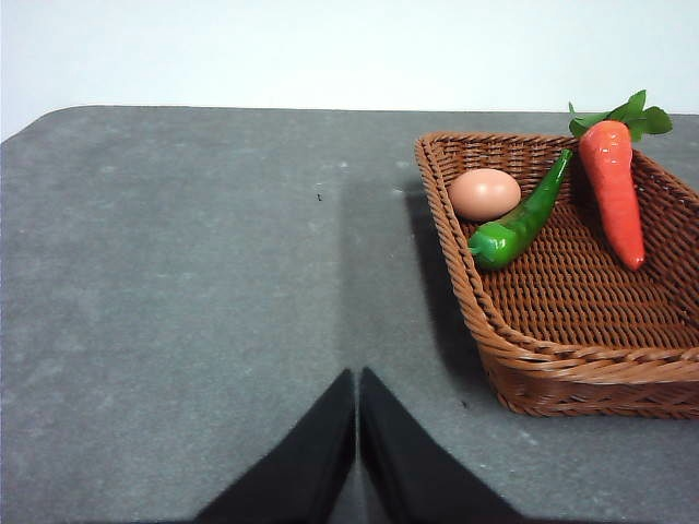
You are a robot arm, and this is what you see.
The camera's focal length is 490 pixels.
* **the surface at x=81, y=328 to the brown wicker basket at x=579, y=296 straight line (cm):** 33.2
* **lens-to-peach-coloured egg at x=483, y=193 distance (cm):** 40.7
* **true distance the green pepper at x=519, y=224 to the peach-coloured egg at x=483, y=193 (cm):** 5.2
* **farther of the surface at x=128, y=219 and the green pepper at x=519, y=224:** surface at x=128, y=219
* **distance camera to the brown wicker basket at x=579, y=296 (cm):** 34.7
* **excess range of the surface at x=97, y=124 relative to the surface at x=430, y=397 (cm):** 36.2
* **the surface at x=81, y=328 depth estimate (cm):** 31.7
